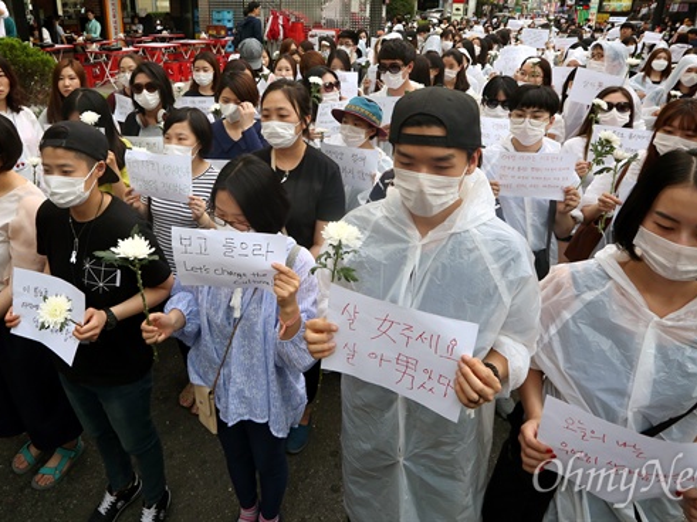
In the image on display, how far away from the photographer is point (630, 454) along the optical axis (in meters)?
1.52

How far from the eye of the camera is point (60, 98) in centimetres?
481

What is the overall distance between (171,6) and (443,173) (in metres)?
25.8

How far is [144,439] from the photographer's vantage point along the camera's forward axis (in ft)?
8.26

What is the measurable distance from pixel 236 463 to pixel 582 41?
13912 millimetres

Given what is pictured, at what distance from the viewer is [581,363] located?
1711mm

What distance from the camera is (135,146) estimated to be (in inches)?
148

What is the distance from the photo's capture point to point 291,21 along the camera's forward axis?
1714 cm

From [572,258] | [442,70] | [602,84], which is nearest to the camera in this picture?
[572,258]

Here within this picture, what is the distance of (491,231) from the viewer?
1.75 meters

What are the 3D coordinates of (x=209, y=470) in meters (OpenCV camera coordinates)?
(-0.82, 1.23, 3.16)

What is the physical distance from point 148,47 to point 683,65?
48.2 ft

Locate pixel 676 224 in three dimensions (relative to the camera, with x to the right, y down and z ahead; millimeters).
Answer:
(930, -103, 1532)

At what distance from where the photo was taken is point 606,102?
4.65 metres

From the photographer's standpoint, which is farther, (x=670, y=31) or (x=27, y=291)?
(x=670, y=31)

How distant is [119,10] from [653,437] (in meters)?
24.1

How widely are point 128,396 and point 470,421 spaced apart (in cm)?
150

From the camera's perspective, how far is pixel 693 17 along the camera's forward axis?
29383 mm

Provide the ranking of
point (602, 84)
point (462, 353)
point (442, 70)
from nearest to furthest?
1. point (462, 353)
2. point (602, 84)
3. point (442, 70)

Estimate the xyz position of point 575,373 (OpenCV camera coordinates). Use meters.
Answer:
(0.72, 0.36, 1.72)

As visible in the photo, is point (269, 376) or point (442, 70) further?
point (442, 70)

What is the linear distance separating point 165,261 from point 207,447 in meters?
1.48

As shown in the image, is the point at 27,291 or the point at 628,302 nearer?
the point at 628,302
